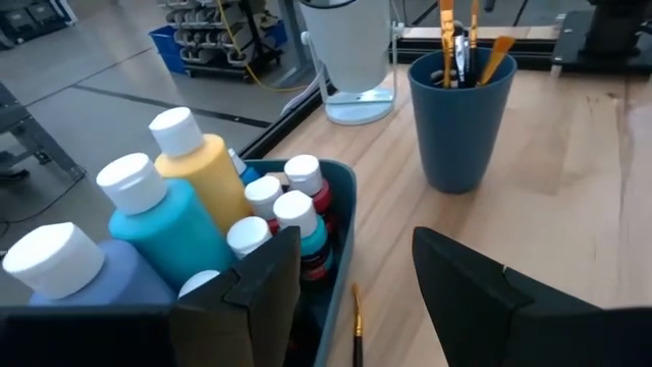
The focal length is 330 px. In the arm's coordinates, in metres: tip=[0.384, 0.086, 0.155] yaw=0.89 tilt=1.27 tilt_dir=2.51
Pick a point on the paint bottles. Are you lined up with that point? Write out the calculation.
Paint bottles: at (194, 220)
Where the gripper would land if lowered vertically: below the picture
Error right in the picture ≈ -0.096 m
Error up in the picture ≈ 0.064 m
Picture right, in the arm's axes = (cos(yaw), sin(yaw)) = (cos(0.89), sin(0.89)) = (0.629, 0.777)
Picture up, in the arm's axes = (-sin(yaw), cos(yaw)) = (-0.777, 0.629)
Move = error right × picture right + error up × picture up = -0.096 × (0.629, 0.777) + 0.064 × (-0.777, 0.629) = (-0.110, -0.034) m
Goal = tip + move = (0.384, 0.086) + (-0.110, -0.034) = (0.274, 0.052) m
Length of the move = √((-0.110)² + (-0.034)²) = 0.115 m
Lined up (within 0.02 m)? 0.115 ≥ 0.02, so no
